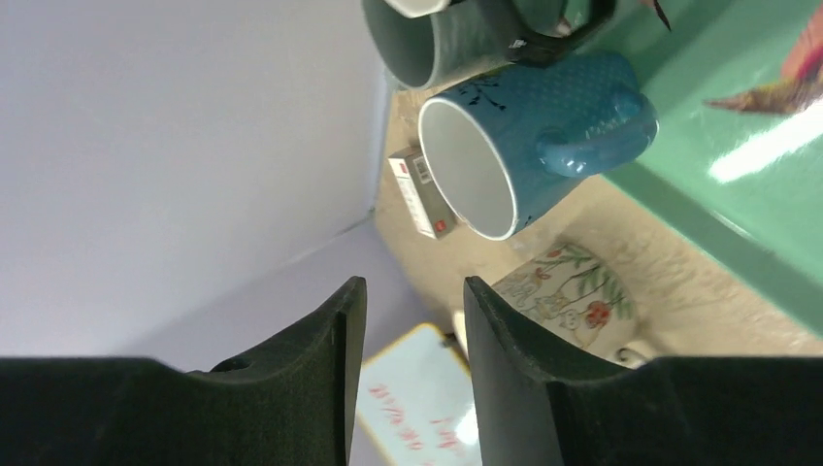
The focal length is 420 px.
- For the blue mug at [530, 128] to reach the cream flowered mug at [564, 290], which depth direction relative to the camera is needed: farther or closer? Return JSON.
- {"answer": "farther"}
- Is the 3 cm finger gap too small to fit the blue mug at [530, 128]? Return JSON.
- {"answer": true}
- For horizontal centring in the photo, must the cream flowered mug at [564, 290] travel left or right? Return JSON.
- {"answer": "left"}
